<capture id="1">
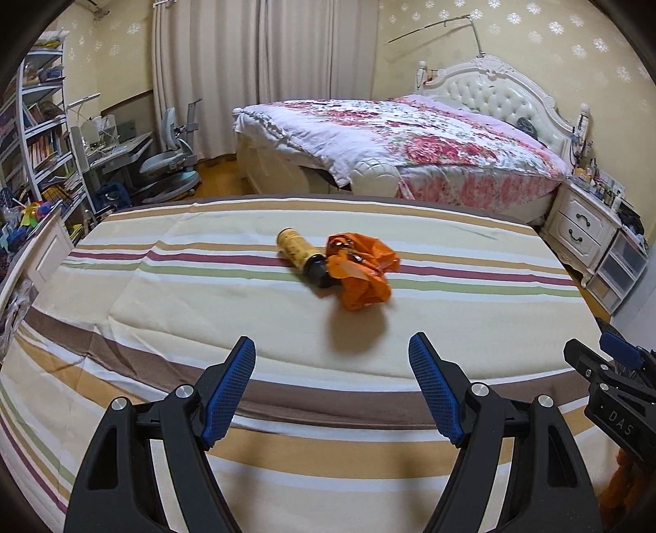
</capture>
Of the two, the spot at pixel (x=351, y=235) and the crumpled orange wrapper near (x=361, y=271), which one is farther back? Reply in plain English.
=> I'd go with the spot at pixel (x=351, y=235).
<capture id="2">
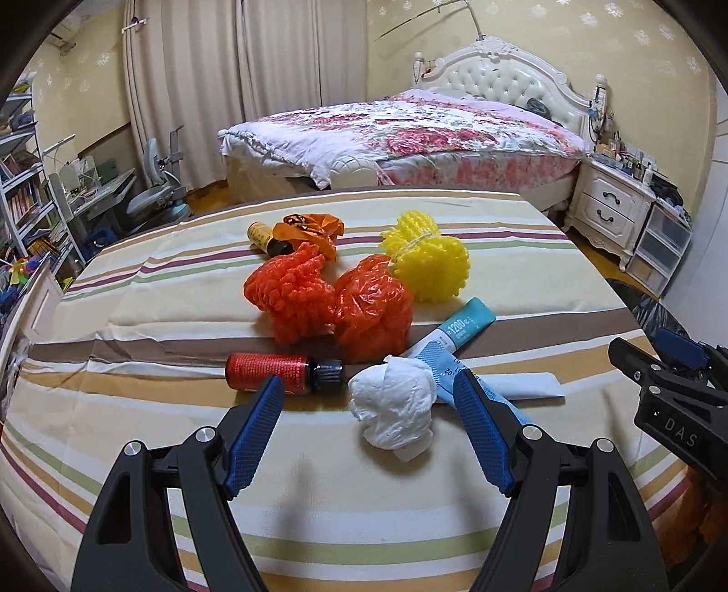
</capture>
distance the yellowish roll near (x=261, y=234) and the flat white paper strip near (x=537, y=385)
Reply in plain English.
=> I'd say 10.5 inches.
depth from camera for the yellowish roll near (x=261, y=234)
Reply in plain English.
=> 10.1 inches, roughly.
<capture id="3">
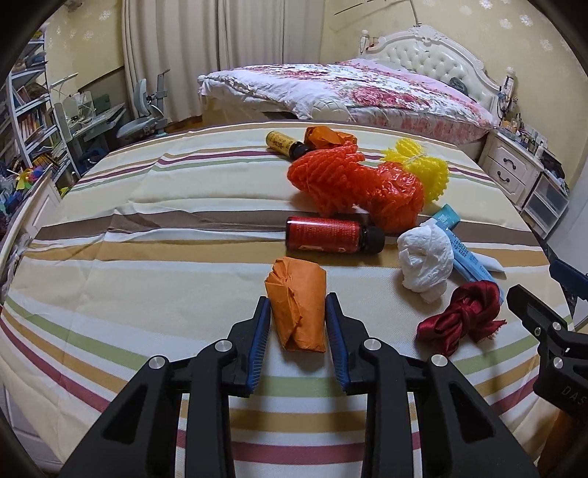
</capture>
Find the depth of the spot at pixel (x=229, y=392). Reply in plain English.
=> 2.5 inches or so.
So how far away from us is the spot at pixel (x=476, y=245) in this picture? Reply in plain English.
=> That's 6.8 inches.
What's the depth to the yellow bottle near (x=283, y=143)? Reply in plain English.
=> 10.0 inches or so.
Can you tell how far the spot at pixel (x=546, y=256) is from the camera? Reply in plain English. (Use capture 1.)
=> Roughly 10.0 inches.
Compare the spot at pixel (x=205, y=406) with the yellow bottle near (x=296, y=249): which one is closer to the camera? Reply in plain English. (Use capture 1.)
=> I'd say the spot at pixel (x=205, y=406).
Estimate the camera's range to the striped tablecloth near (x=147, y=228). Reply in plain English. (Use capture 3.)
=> It's 7.1 inches away.
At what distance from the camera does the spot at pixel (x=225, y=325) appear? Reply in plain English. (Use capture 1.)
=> I'd estimate 7.1 inches.
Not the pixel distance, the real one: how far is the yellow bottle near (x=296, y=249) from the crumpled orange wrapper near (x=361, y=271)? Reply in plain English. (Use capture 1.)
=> About 3.0 inches.
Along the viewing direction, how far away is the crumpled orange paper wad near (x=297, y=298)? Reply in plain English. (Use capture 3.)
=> That's 4.5 inches.
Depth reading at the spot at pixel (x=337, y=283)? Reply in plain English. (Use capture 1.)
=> About 8.4 inches.
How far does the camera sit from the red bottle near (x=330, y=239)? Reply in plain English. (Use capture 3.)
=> I'd estimate 6.0 inches.
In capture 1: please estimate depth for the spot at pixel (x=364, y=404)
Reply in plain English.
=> It's 5.5 inches away.
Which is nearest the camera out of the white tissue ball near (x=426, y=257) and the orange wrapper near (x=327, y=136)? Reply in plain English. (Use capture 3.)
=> The white tissue ball, by the look of it.
